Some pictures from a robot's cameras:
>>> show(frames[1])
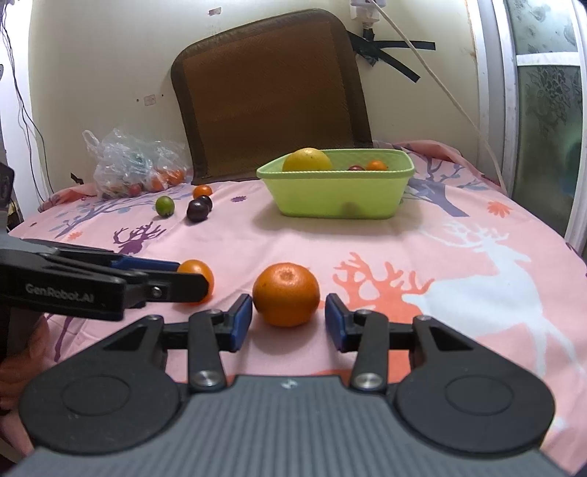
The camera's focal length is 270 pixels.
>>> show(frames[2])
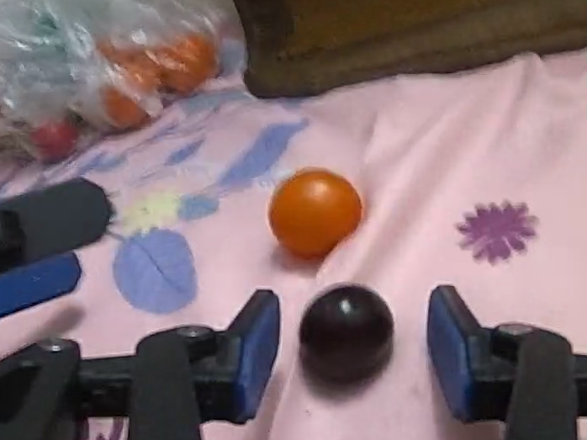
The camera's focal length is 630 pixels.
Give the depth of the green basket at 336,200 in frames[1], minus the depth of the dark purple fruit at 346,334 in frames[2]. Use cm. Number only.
12.2

